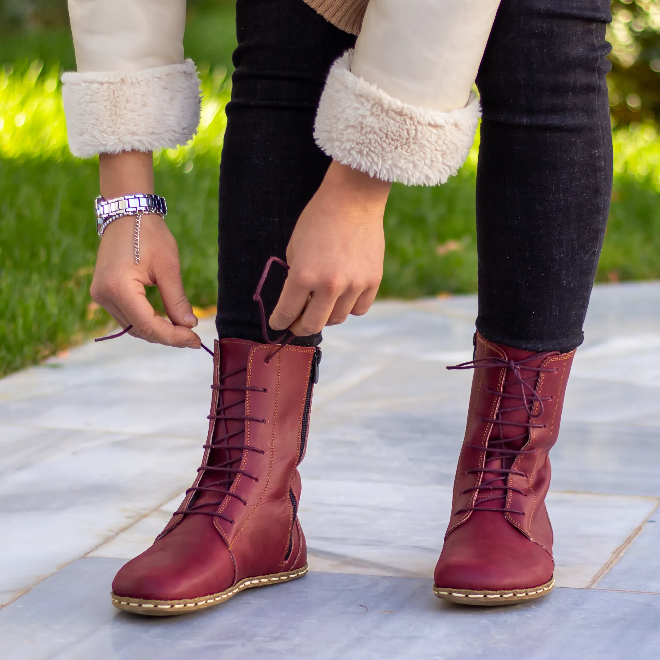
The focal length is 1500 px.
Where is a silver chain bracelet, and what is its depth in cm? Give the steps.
Position in the image: (128, 209)
Endpoints: (96, 217), (166, 207)
Size in pixels = sqrt((166 - 96)^2 + (217 - 207)^2) = 71 px
Real size: about 7.1 cm
Distance from the camera = focal length * real size / size in pixels = 1500 * 7.1 / 71 = 150.0 cm
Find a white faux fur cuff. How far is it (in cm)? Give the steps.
Position in the image: (390, 131)
Endpoints: (319, 107), (466, 156)
Size in pixels = sqrt((466 - 319)^2 + (156 - 107)^2) = 155 px
Real size: about 13.8 cm
Distance from the camera = focal length * real size / size in pixels = 1500 * 13.8 / 155 = 133.5 cm
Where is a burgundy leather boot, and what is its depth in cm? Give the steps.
Position in the image: (234, 489)
Endpoints: (182, 612), (293, 347)
Size in pixels = sqrt((293 - 182)^2 + (612 - 347)^2) = 287 px
Real size: about 28.8 cm
Distance from the camera = focal length * real size / size in pixels = 1500 * 28.8 / 287 = 150.5 cm
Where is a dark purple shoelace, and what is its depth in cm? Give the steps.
Position in the image: (230, 417)
Endpoints: (208, 514), (272, 256)
Size in pixels = sqrt((272 - 208)^2 + (514 - 256)^2) = 266 px
Real size: about 26.6 cm
Distance from the camera = focal length * real size / size in pixels = 1500 * 26.6 / 266 = 150.0 cm
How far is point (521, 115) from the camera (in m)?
1.45
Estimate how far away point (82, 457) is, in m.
1.90
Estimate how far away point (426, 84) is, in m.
1.33
